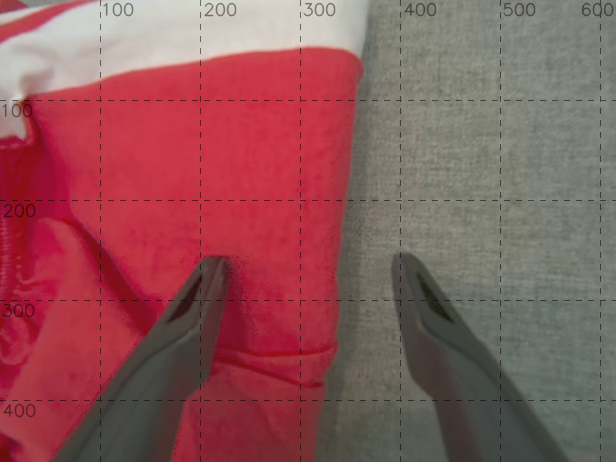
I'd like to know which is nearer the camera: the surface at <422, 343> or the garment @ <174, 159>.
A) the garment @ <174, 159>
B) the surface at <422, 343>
B
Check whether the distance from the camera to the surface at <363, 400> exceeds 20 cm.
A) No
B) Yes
A
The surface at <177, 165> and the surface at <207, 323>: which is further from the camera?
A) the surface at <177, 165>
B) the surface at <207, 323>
A
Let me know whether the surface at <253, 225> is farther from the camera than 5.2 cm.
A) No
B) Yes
B
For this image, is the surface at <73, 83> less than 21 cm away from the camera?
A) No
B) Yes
B
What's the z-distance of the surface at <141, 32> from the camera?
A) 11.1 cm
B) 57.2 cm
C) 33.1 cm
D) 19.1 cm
A
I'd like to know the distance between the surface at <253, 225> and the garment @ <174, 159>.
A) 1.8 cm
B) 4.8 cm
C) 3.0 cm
C
